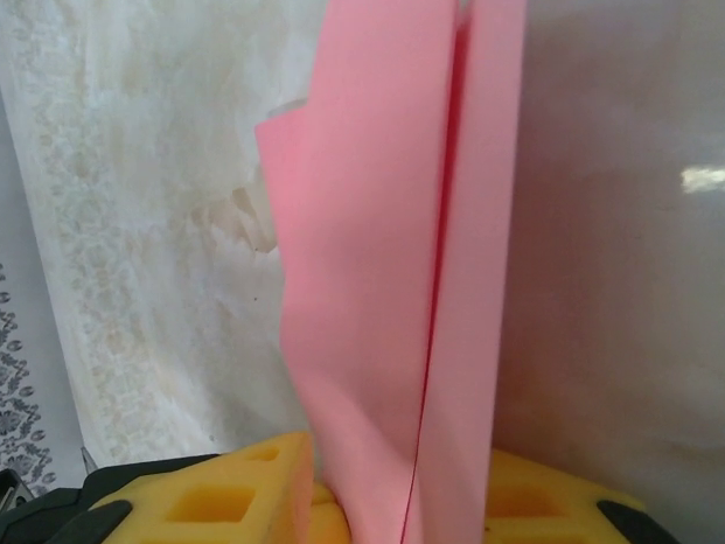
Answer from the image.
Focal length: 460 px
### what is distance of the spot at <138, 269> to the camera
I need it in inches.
9.2 inches from the camera.

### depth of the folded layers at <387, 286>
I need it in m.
Approximately 0.086 meters.

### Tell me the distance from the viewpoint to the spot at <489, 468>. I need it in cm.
Estimated at 7.2 centimeters.

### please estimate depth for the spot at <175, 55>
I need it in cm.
15.4 centimeters, roughly.

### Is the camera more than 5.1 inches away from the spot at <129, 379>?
yes

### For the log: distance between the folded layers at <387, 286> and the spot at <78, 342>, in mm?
Best guess: 437 millimeters.

